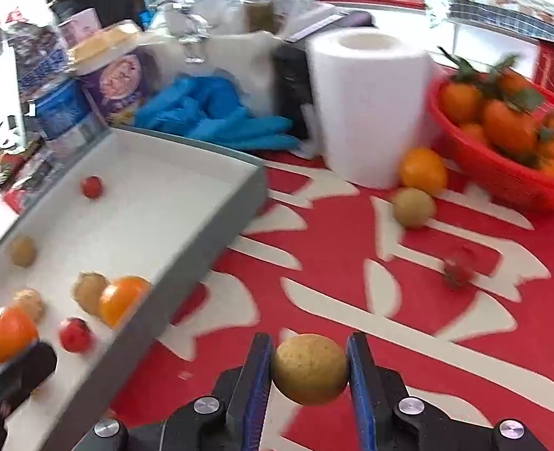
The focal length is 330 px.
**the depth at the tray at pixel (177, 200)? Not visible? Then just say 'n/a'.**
26.2 cm.

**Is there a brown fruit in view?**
Yes.

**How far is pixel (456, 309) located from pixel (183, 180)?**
23.0 cm.

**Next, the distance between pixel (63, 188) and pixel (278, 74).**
23.2 cm.

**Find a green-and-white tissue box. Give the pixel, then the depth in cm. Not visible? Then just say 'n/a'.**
n/a

